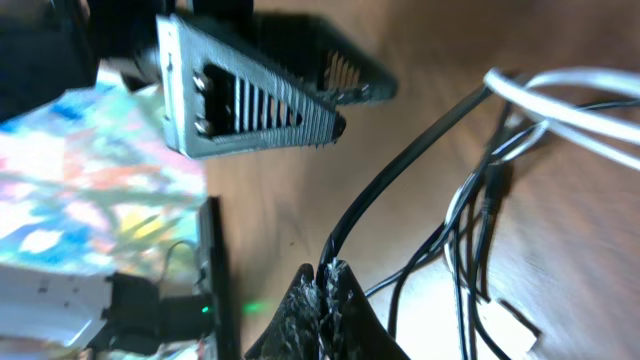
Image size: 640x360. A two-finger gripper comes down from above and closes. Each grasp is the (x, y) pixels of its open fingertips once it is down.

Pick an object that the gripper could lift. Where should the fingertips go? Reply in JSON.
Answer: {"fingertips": [[428, 121], [454, 146]]}

